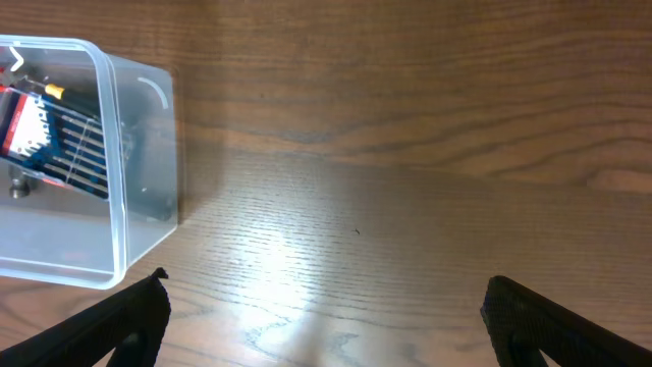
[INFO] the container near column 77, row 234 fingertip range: 391 mm.
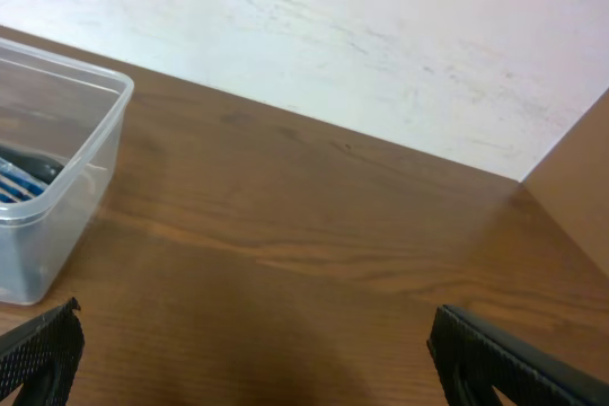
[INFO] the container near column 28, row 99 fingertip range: 323 mm.
